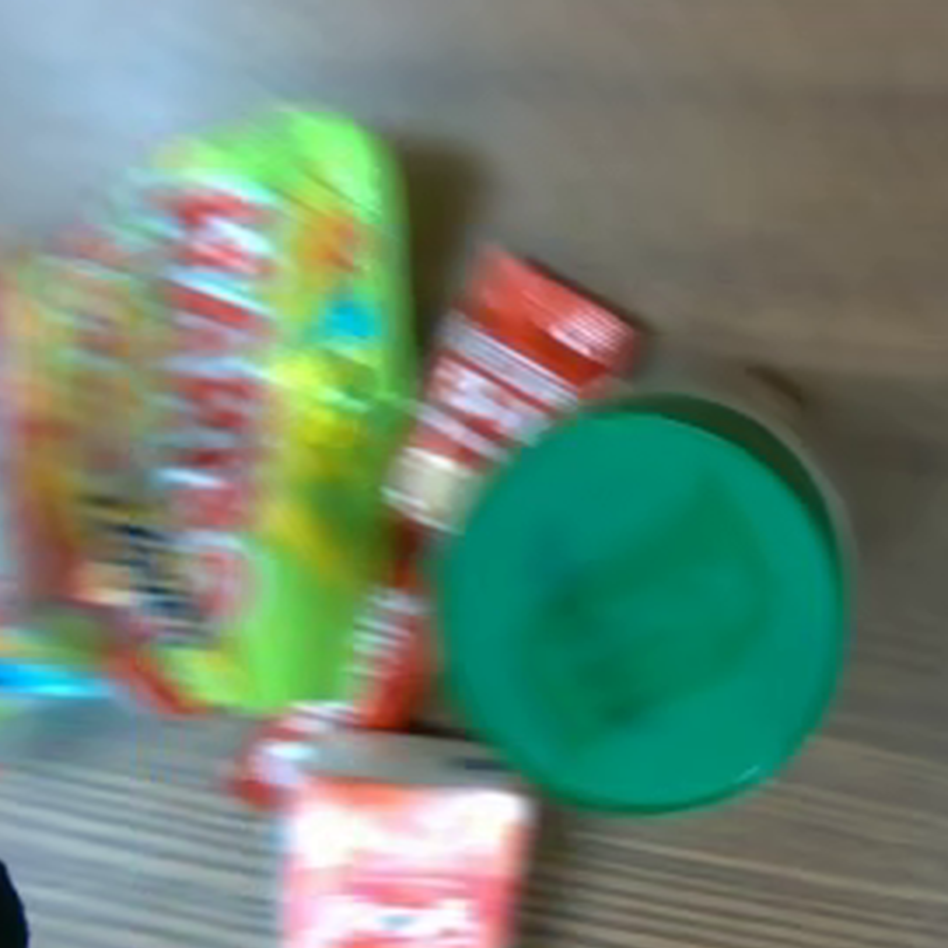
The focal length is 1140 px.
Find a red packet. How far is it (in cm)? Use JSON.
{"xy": [411, 813], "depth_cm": 25.0}
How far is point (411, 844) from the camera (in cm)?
25.1
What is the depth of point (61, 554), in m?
0.255
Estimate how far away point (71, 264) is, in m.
0.237
